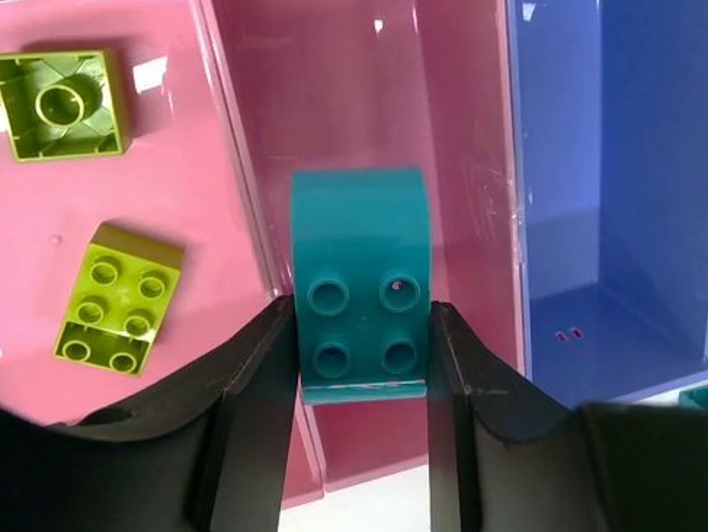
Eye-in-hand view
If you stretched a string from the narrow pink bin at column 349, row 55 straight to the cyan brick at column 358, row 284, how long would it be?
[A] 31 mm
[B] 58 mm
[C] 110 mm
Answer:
C
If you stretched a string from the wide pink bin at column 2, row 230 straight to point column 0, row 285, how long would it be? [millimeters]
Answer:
22 mm
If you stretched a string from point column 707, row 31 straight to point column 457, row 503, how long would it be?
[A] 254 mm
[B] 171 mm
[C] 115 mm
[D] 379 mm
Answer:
B
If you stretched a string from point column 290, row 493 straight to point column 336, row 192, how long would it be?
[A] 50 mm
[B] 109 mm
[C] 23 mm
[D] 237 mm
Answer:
B
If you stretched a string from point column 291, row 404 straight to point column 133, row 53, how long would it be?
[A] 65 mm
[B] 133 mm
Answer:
B
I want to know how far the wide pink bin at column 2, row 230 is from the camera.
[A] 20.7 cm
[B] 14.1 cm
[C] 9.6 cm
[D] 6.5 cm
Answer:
A
